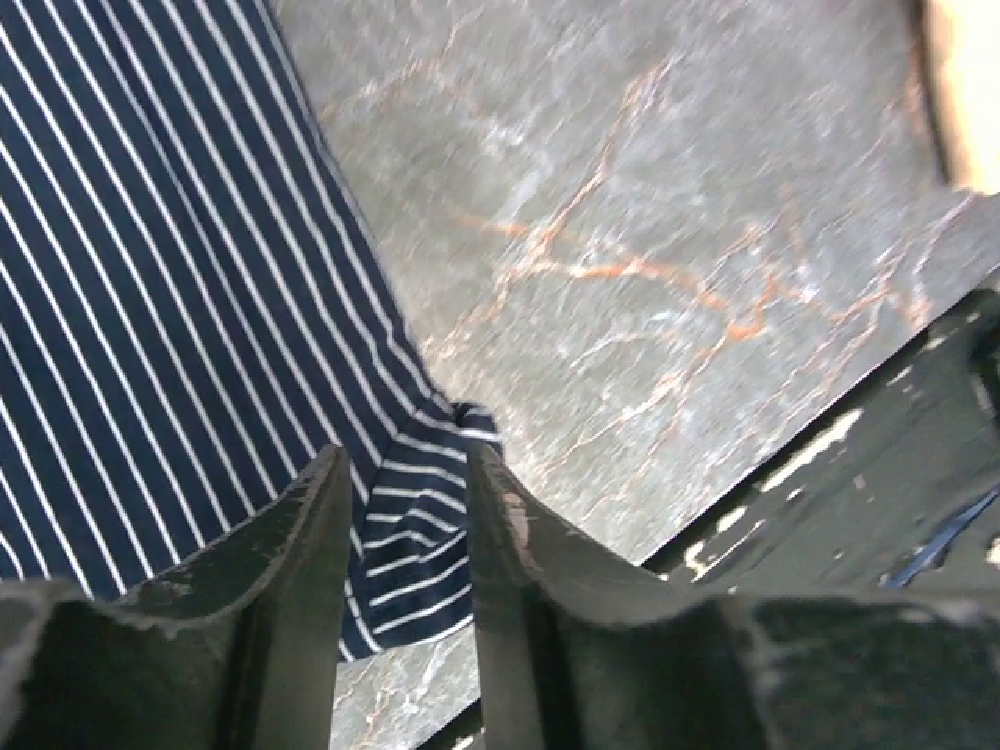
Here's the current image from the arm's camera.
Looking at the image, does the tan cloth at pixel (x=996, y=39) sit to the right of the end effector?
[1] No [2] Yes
2
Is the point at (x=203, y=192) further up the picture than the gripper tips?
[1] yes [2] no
1
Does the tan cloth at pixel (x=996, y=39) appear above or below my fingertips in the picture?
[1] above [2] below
1
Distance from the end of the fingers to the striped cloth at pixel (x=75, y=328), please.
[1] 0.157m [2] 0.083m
2
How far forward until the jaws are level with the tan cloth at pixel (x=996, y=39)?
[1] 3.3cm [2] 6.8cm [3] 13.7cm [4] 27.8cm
3
